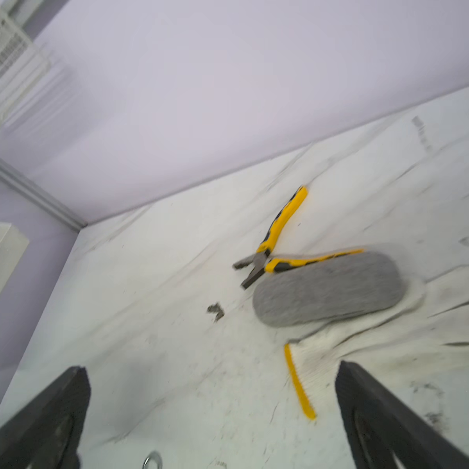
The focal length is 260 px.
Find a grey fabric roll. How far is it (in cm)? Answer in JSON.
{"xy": [345, 287], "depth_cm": 27.8}
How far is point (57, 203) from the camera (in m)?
0.784
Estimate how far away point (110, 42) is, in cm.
41.5
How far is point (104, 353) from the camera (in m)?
0.474
